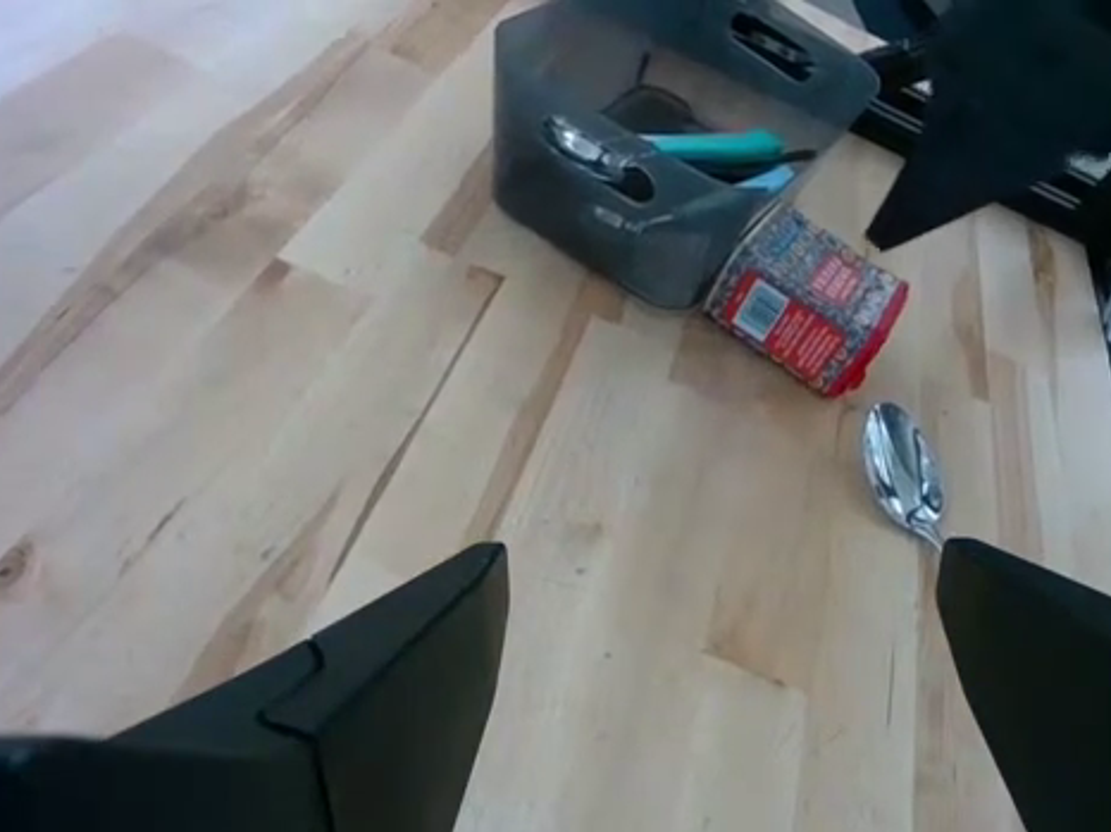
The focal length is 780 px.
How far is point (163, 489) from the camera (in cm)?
25.5
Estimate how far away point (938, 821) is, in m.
0.28
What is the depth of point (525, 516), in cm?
29.5
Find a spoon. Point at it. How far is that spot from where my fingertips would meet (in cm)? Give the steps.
Where the fingertips would meet: pixel (729, 571), depth ≈ 11.0 cm
Spoon: pixel (904, 473), depth ≈ 36.0 cm
Forward = object depth - fingertip depth = 36.0 - 11.0 = 25.0 cm
Right of the fingertips ≈ 10.5 cm
Down from the fingertips ≈ -0.2 cm
Distance = √(forward² + right² + down²) = √(25.0² + 10.5² + (-0.2)²) = 27.1 cm
